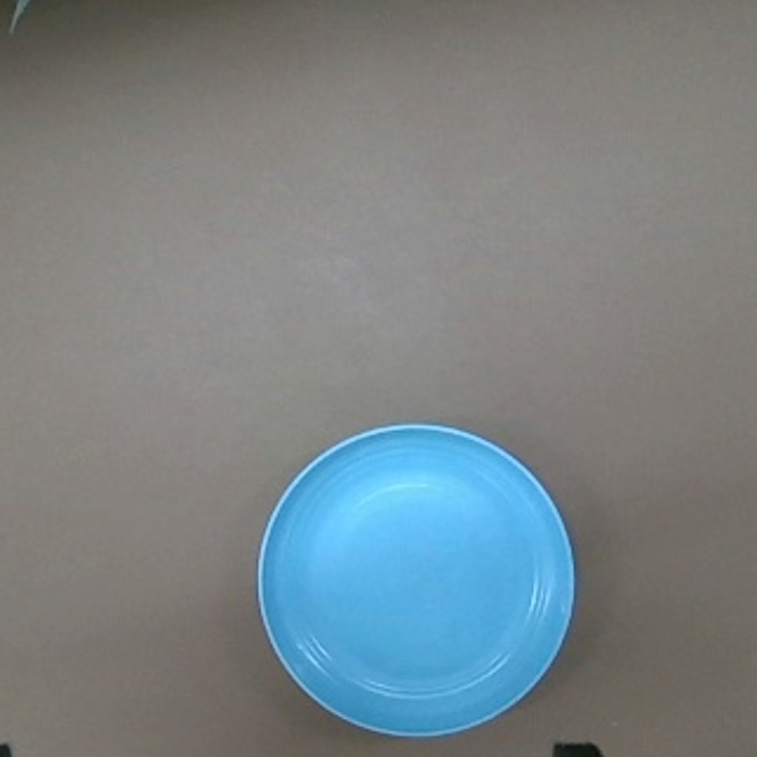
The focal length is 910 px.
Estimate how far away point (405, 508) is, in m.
0.588
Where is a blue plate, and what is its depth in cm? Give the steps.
Pixel: (417, 548)
Opposite edges: (259, 580), (572, 580)
Apparent size = 572 - 259 = 313 px
Physical size ≈ 19.6 cm
Distance from the camera = focal length * physical size / apparent size = 910 * 19.6 / 313 = 57.0 cm
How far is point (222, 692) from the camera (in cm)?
60.3
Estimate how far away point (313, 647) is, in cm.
58.8
